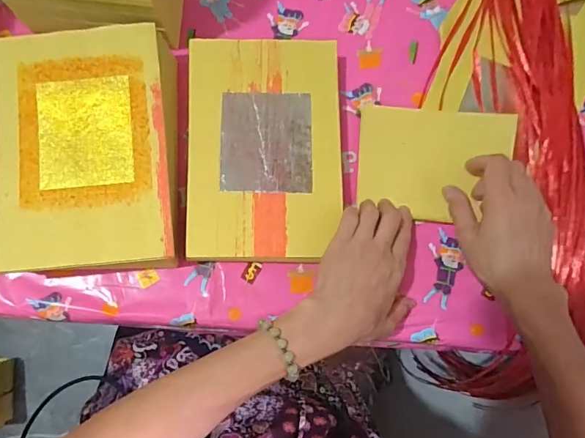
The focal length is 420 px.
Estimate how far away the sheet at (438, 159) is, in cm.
43.6
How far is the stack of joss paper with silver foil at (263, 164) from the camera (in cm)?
43.5
